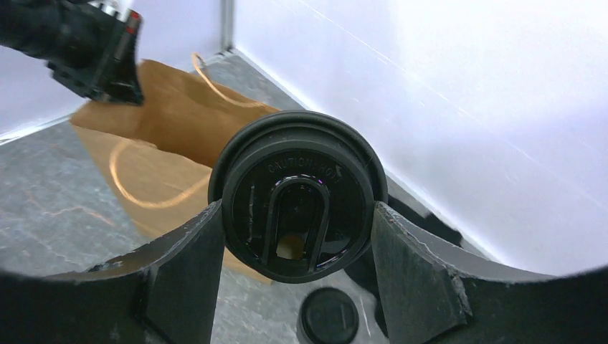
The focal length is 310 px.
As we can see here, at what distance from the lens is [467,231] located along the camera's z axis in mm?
727

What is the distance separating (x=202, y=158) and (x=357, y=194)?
0.39 meters

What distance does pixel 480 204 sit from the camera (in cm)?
68.1

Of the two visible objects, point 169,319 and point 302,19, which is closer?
point 169,319

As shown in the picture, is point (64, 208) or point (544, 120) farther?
point (64, 208)

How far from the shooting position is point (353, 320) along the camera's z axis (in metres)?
0.44

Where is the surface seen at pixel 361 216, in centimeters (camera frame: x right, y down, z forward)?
(2.7, 2.0, 14.4)

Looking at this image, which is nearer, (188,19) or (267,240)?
(267,240)

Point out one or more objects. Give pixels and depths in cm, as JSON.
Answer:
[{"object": "lid", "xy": [297, 197], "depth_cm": 14.4}]

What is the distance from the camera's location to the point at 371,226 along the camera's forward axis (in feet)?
0.46

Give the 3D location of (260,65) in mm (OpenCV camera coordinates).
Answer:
(-125, -322, 926)

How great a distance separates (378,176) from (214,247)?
0.263ft

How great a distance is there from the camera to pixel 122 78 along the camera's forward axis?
1.151 ft

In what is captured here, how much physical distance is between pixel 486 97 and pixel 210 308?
0.62 meters

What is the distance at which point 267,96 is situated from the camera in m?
0.86

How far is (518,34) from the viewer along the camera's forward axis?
0.49 metres

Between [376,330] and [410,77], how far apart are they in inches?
19.66

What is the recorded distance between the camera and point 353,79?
740 millimetres
